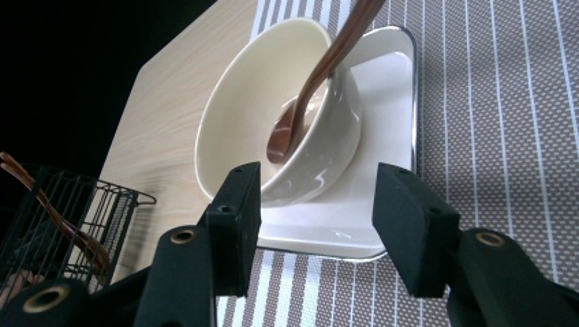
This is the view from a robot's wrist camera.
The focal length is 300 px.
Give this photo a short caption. Tilted bowl and spoon between gripper fingers
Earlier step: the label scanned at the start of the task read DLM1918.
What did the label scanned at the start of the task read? The label read DLM1918.
Who is nearer to the camera, point x=191, y=195 or point x=486, y=225? point x=486, y=225
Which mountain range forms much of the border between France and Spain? The Pyrenees
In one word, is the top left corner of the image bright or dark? Dark
Would you say point x=496, y=93 is behind the plate near x=392, y=82, depth-wise, from the camera's view? no
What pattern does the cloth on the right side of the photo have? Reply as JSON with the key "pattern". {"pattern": "stripes"}
